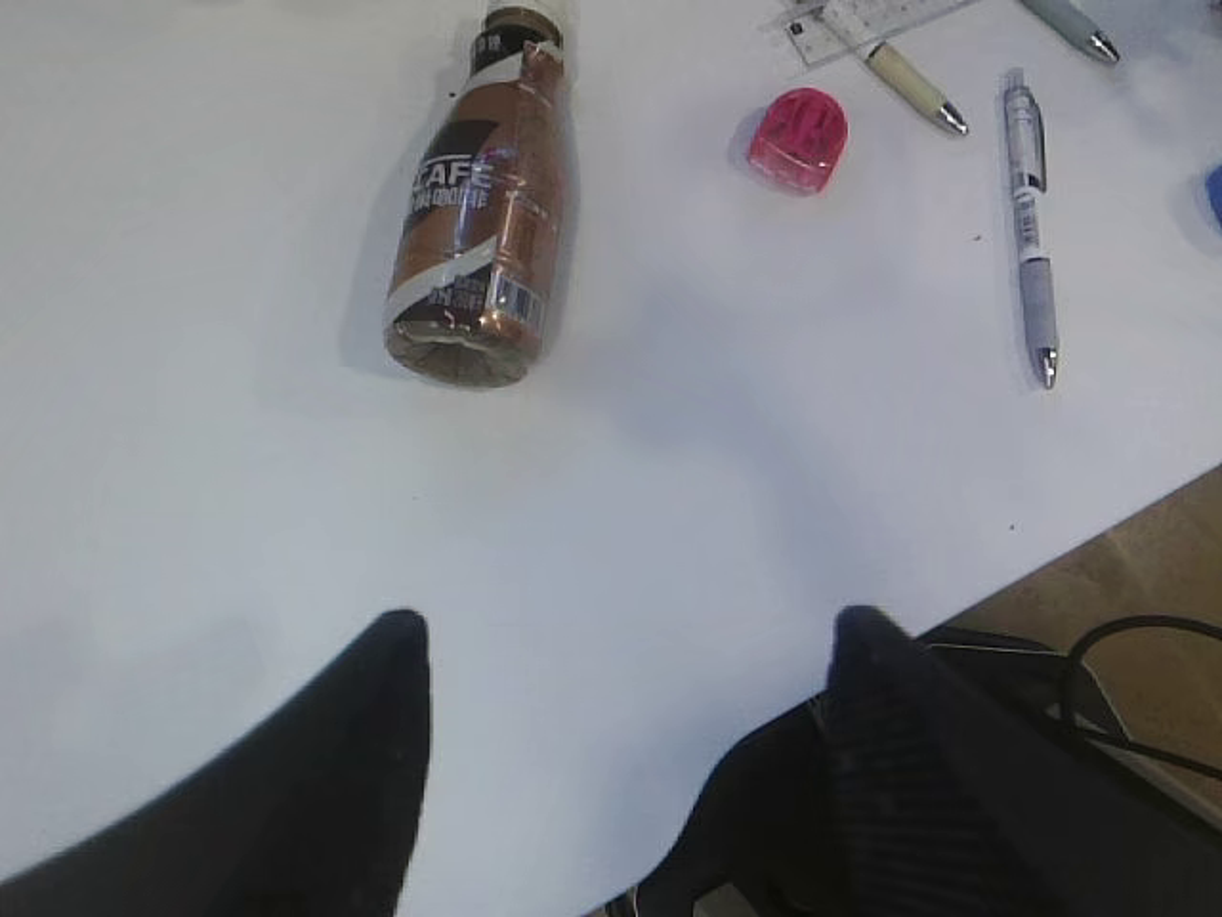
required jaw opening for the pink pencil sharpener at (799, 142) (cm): 4
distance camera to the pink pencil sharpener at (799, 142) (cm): 40
